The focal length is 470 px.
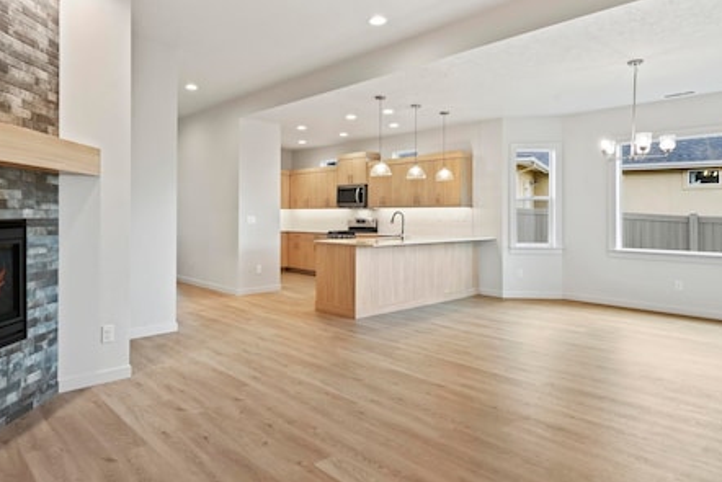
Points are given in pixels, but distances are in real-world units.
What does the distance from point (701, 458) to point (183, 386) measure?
3.26 meters

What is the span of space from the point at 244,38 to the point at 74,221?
100 inches

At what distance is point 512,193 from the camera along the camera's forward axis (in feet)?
25.8

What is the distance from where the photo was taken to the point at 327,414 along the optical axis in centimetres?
315

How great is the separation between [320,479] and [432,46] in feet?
12.8

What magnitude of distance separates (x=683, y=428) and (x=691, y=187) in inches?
200

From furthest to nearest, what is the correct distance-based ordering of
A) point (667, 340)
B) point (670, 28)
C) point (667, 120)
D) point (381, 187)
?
point (381, 187), point (667, 120), point (667, 340), point (670, 28)

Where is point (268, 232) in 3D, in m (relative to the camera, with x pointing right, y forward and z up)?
(-1.57, 7.65, 0.15)

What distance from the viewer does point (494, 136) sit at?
7901mm

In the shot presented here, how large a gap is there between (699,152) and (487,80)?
348 centimetres

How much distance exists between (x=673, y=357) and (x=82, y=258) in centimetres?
530

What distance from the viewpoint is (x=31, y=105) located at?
2858mm

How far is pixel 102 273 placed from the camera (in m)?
3.40

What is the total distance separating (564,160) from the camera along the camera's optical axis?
305 inches

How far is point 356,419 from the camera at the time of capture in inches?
122

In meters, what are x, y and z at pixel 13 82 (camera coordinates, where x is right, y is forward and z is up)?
(-2.23, 2.70, 1.01)

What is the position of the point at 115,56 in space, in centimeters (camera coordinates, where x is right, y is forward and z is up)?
(-193, 337, 145)

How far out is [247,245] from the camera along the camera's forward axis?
729 cm

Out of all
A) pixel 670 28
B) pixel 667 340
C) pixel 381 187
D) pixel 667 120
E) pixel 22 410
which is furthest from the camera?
pixel 381 187

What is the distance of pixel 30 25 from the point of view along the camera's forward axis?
2814 mm

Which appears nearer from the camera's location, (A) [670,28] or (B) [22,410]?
(B) [22,410]

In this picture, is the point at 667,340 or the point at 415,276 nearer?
the point at 667,340

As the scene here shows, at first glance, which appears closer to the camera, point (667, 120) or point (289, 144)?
point (667, 120)
